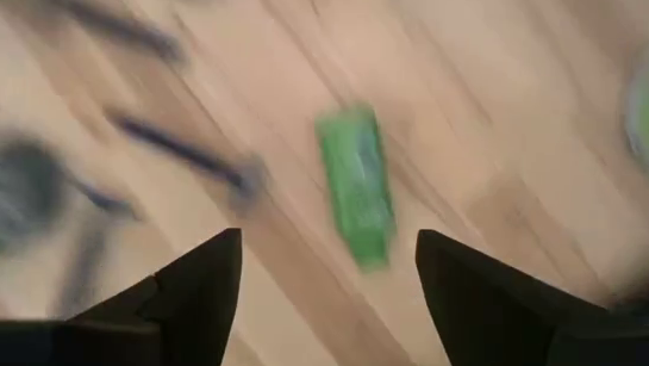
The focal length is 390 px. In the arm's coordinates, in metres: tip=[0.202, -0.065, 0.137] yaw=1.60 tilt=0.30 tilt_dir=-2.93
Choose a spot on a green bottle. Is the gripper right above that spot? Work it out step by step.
Green bottle: pixel (347, 129)
Spot straight below the gripper: (321, 192)
Gap right in the image ≈ 0.016 m
Gap up in the image ≈ 0.043 m
Image right, in the arm's axes = (cos(yaw), sin(yaw)) = (cos(1.60), sin(1.60)) = (-0.029, 1.000)
Image up, in the arm's axes = (-sin(yaw), cos(yaw)) = (-1.000, -0.029)
Move = gap right * image right + gap up * image up = 0.016 * (-0.029, 1.000) + 0.043 * (-1.000, -0.029) = (-0.043, 0.015) m
New position = tip + move = (0.202, -0.065) + (-0.043, 0.015) = (0.159, -0.050) m
Distance to move = sqrt((-0.043)^2 + 0.015^2) = 0.046 m
Lined up (within 0.02 m)? 0.046 >= 0.02, so no
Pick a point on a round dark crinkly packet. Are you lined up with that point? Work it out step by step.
Round dark crinkly packet: pixel (11, 199)
Spot straight below the gripper: (321, 192)
Gap right in the image ≈ -0.225 m
Gap up in the image ≈ -0.008 m
Image right, in the arm's axes = (cos(yaw), sin(yaw)) = (cos(1.60), sin(1.60)) = (-0.029, 1.000)
Image up, in the arm's axes = (-sin(yaw), cos(yaw)) = (-1.000, -0.029)
Move = gap right * image right + gap up * image up = -0.225 * (-0.029, 1.000) + (-0.008) * (-1.000, -0.029) = (0.015, -0.225) m
New position = tip + move = (0.202, -0.065) + (0.015, -0.225) = (0.217, -0.290) m
Distance to move = sqrt(0.015^2 + (-0.225)^2) = 0.225 m
Lined up (within 0.02 m)? 0.225 >= 0.02, so no
